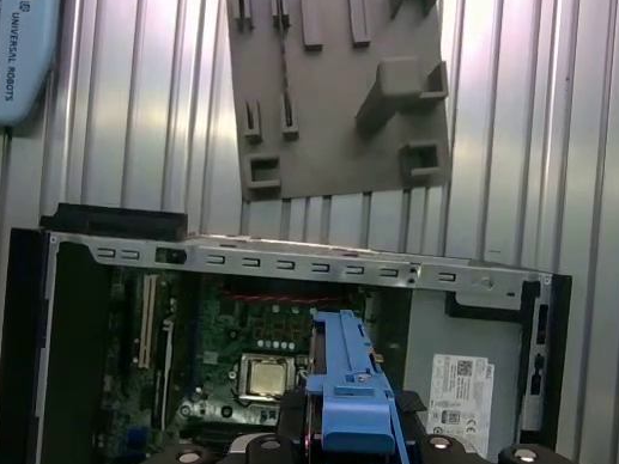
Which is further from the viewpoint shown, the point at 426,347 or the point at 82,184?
the point at 82,184

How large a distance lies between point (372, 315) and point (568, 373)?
21.5cm

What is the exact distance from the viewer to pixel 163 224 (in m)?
0.33

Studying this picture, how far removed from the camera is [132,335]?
1.477ft

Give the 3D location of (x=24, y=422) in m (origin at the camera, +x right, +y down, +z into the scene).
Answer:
(-0.179, 0.120, 0.298)

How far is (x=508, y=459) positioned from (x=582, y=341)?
1.462 feet

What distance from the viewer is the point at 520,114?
47.9cm

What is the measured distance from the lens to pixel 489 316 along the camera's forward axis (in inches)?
12.50

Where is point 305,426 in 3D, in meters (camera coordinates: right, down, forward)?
(-0.001, 0.052, 0.127)

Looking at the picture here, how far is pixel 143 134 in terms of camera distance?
472 millimetres

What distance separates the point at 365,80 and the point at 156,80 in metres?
0.21

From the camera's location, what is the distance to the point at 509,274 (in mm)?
306

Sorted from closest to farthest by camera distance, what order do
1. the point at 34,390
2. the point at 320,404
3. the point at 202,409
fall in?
the point at 320,404 < the point at 34,390 < the point at 202,409

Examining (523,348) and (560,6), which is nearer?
(523,348)

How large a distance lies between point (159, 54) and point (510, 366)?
420 mm

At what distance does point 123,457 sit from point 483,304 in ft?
1.20

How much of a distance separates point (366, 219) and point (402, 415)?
349mm

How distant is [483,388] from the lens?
0.32 metres

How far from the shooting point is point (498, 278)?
30.6 cm

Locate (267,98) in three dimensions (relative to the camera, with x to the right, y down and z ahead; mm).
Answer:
(-40, -129, 459)

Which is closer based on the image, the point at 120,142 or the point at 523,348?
the point at 523,348

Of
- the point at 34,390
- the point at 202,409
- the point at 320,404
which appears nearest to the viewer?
the point at 320,404

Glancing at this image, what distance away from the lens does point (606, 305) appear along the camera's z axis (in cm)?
48.0
